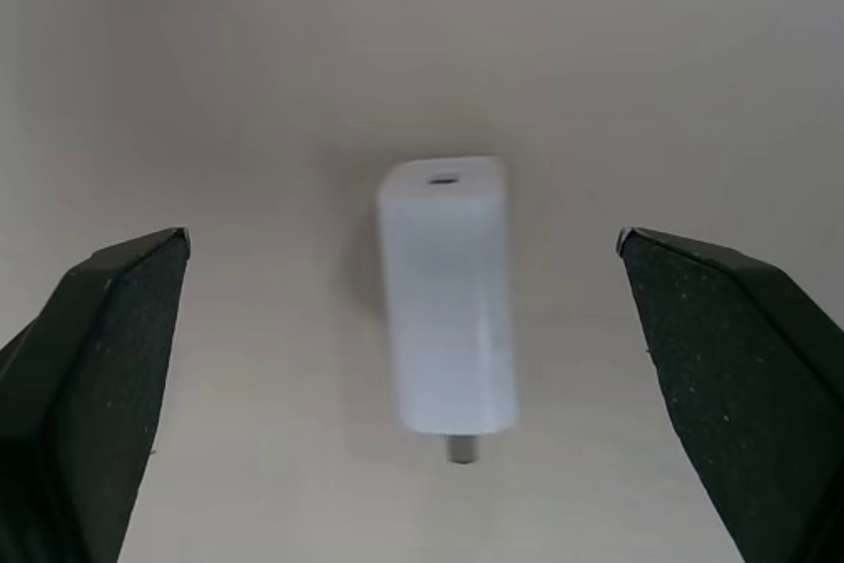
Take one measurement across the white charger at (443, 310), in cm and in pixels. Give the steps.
Actual span: about 2.2 cm
Edges: (386, 313), (509, 308)
Apparent span = sqrt((509 - 386)^2 + (313 - 308)^2) = 123 px
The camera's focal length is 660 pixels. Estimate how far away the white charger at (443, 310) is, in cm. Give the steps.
Depth = focal length * actual span / apparent span = 660 * 2.2 / 123 = 11.8 cm
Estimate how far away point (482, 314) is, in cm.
11.7
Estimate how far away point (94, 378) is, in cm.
6.7
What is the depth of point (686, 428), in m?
0.09
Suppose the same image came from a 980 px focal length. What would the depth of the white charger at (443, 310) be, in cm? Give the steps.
Depth = focal length * actual span / apparent span = 980 * 2.2 / 123 = 17.5 cm
